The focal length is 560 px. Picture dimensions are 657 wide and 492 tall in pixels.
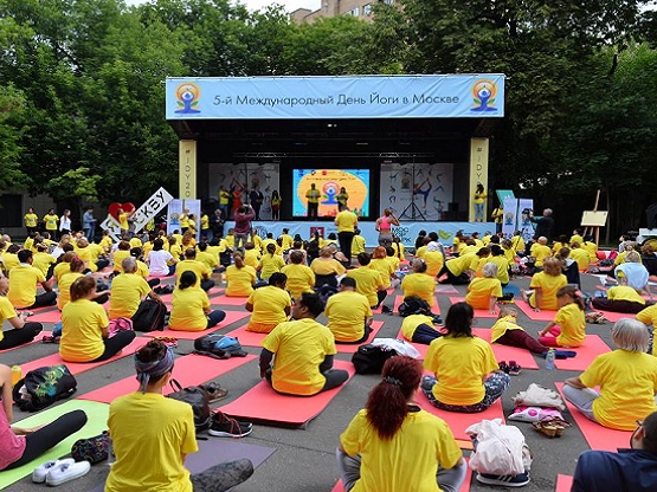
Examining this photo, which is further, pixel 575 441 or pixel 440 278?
pixel 440 278

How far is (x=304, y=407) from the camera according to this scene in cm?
504

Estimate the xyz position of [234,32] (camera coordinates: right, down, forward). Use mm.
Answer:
(-5243, -11983, 31470)

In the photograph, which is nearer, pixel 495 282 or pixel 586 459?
pixel 586 459

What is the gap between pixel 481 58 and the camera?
74.1 ft

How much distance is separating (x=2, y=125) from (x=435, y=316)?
71.1 ft

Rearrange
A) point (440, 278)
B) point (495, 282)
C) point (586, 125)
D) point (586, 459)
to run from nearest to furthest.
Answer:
1. point (586, 459)
2. point (495, 282)
3. point (440, 278)
4. point (586, 125)

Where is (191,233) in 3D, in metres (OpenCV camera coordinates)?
(-3.29, -0.30, 13.48)

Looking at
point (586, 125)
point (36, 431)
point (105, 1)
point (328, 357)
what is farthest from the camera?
point (105, 1)

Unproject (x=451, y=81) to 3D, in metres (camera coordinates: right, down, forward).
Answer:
(4.02, -5.40, 18.25)

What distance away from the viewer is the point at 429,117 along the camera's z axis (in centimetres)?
1851

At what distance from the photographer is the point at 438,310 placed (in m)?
9.88

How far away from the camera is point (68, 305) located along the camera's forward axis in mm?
6127

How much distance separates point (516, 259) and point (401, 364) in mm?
14039

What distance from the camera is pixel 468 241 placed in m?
13.6

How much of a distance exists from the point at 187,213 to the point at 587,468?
18804 mm

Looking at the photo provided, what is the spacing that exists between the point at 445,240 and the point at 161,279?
10.8 m

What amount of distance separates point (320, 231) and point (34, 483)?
56.2 feet

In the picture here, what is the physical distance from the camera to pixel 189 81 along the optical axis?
62.9ft

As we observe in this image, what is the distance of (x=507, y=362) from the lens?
644 cm

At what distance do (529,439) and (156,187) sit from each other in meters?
24.9

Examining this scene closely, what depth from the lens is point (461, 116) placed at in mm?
18279

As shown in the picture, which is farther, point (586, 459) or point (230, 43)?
point (230, 43)
